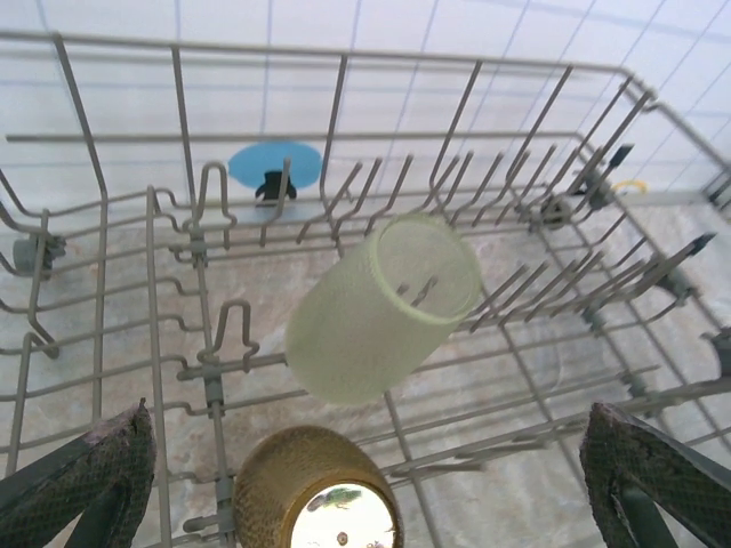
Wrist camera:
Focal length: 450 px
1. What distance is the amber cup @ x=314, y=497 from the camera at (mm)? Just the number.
169
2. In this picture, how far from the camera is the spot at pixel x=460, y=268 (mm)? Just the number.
220
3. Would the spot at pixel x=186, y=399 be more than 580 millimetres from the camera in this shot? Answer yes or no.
no
